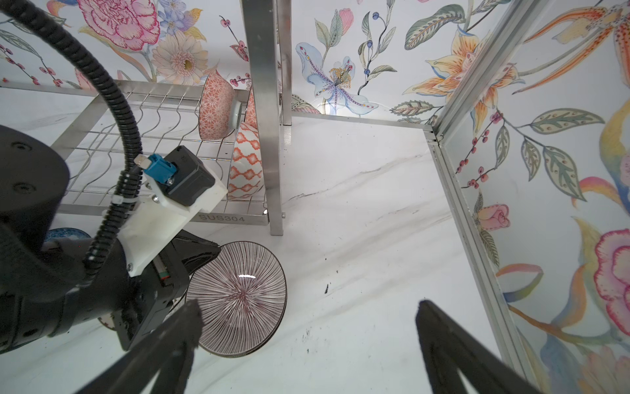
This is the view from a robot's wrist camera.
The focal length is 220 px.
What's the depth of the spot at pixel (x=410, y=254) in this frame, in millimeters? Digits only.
368

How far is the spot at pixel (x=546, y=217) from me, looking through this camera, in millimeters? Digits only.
329

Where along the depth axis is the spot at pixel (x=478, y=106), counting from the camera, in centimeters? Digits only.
48.0

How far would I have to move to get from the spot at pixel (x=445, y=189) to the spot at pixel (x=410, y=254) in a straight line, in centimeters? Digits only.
17.7

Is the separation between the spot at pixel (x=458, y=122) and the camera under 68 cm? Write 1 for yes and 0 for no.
1

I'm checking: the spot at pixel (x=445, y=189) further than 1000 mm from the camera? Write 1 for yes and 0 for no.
0

